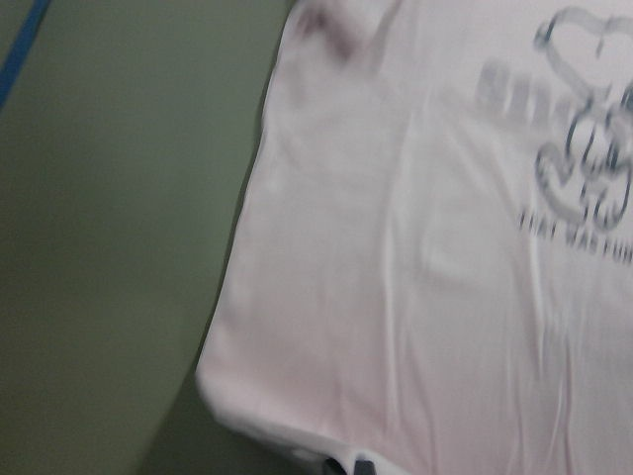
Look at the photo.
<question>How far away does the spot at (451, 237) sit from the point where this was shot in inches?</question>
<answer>13.0</answer>
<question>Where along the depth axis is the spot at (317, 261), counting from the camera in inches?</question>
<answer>12.1</answer>
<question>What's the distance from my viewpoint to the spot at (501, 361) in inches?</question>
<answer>12.4</answer>
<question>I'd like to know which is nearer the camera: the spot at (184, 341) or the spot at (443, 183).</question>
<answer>spot at (184, 341)</answer>
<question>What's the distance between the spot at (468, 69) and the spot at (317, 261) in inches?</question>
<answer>7.2</answer>
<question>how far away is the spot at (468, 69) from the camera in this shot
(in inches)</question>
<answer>13.4</answer>
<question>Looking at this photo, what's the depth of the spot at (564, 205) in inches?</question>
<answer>14.0</answer>
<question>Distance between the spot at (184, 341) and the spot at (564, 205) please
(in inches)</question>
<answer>11.6</answer>
